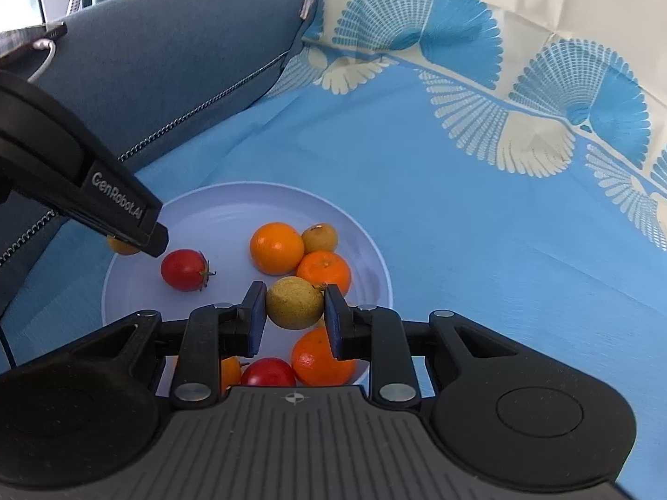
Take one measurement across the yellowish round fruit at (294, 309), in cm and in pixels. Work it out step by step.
Real size ≈ 2.0 cm
Opposite edges: (294, 276), (294, 330)
Apparent size = 330 - 276 = 54 px
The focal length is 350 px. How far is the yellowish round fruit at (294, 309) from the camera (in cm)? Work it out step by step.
Distance = focal length * real size / apparent size = 350 * 2.0 / 54 = 13.0 cm
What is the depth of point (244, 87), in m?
0.416
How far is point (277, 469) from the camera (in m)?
0.040
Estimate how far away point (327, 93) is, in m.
0.419
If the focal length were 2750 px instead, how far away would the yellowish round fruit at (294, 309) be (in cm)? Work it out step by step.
Distance = focal length * real size / apparent size = 2750 * 2.0 / 54 = 101.9 cm
